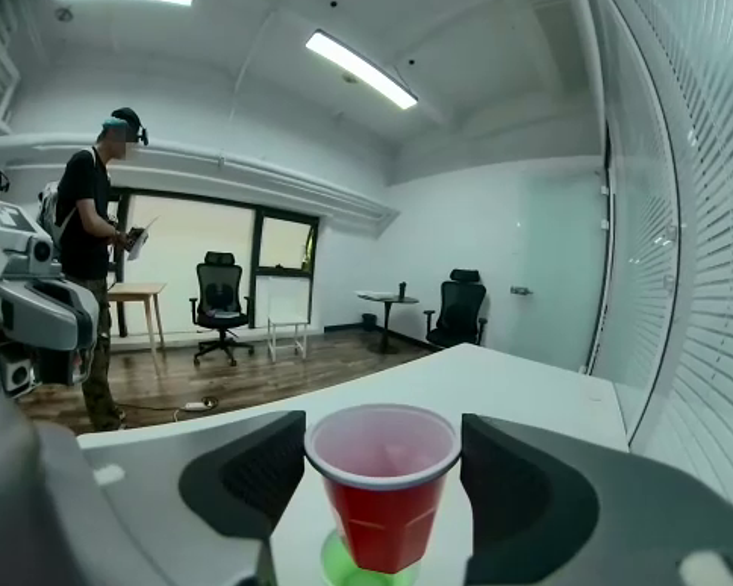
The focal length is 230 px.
How far is the spot at column 182, row 279 from where the picture was taken (m)?
about 2.65 metres
Which is more close to camera, the spot at column 558, row 264 or the spot at column 380, row 303?
the spot at column 558, row 264
The spot at column 485, row 143 — depth (m)?
about 2.57 metres
Which is closer: the spot at column 582, row 168, the spot at column 336, row 318?
the spot at column 582, row 168
Quick sanity check: the spot at column 276, row 224 more than 7 metres out from the camera? Reply YES or NO.
NO
What's the straight distance from the spot at column 336, row 318 over to the spot at column 276, row 224 (m)?
about 1.83 metres
